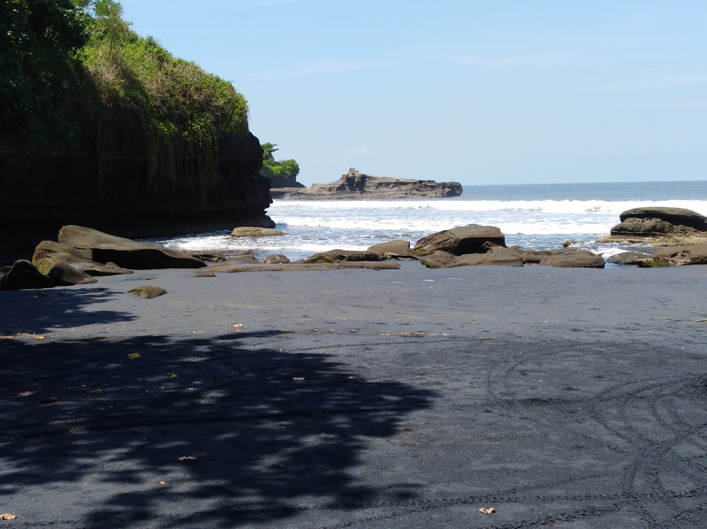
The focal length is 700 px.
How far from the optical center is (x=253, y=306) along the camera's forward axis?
33.7 ft

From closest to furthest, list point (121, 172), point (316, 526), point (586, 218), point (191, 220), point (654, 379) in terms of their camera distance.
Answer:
point (316, 526), point (654, 379), point (121, 172), point (191, 220), point (586, 218)

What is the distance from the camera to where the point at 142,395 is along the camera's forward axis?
5234 mm

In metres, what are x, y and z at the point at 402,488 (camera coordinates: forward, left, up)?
(3.56, -0.25, -1.14)

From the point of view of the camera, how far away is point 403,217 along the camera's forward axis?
44250 mm

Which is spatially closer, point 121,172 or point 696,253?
point 696,253

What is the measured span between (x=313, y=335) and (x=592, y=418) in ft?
12.0

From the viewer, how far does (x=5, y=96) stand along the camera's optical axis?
37.6 feet

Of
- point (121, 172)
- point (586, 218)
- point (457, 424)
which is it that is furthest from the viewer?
point (586, 218)

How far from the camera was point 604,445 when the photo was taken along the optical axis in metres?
4.19

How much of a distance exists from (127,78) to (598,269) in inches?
791

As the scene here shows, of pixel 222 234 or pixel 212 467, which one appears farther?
pixel 222 234

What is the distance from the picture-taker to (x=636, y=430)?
14.7ft

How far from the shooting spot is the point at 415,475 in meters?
3.74

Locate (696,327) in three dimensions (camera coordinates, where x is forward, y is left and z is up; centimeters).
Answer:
(855, -418, -77)

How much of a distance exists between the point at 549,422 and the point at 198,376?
2.84 m

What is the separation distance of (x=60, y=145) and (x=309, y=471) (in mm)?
13609

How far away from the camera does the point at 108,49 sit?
27.9 meters

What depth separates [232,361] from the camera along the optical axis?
638cm

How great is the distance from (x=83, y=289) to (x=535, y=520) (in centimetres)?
1038

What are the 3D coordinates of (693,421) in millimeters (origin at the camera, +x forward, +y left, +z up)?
(4664, -2258, -1043)

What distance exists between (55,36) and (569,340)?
38.9 ft

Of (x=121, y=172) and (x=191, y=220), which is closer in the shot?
(x=121, y=172)
